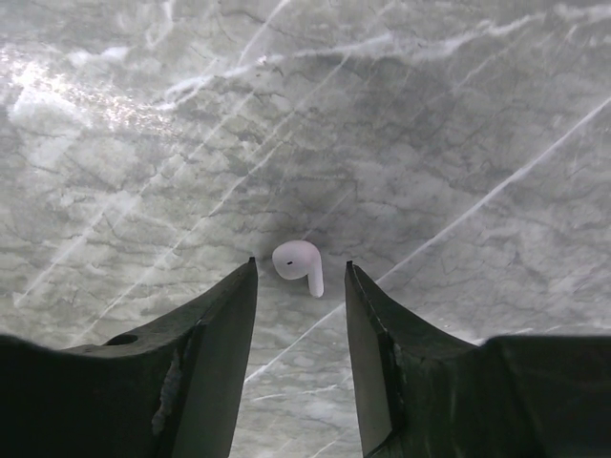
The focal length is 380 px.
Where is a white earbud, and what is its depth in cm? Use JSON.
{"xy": [296, 260], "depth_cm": 15.5}
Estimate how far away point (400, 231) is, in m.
0.157
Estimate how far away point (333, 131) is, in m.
0.135
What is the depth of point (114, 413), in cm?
5.2
